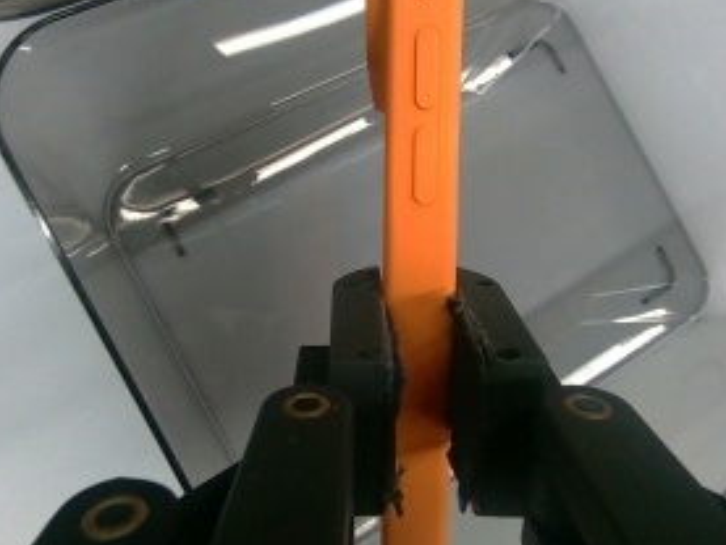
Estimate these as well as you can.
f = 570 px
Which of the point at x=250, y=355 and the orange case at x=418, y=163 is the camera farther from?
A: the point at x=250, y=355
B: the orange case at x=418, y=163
A
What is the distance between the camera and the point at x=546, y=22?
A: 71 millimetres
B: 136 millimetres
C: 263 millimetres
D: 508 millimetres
C
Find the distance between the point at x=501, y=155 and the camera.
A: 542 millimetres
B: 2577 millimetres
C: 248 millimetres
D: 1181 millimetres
C
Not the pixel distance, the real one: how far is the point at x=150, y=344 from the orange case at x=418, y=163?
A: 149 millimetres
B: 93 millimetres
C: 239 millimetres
A
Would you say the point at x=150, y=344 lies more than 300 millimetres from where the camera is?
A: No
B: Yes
A
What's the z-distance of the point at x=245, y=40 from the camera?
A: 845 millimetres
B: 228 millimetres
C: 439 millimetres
B
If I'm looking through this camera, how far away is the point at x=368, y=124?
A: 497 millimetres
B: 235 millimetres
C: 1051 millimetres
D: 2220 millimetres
B
